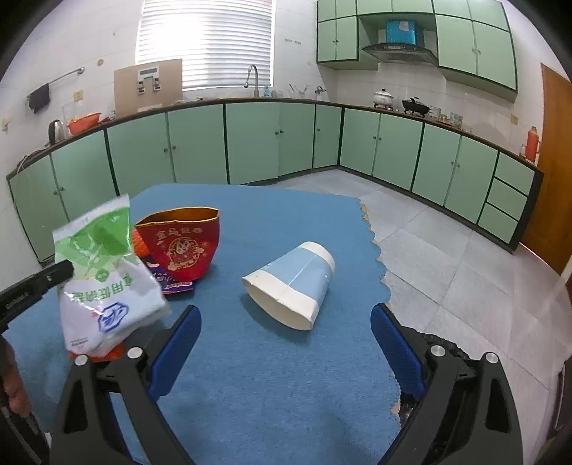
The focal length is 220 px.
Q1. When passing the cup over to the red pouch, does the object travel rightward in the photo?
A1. No

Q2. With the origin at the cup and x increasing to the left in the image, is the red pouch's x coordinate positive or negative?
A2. Positive

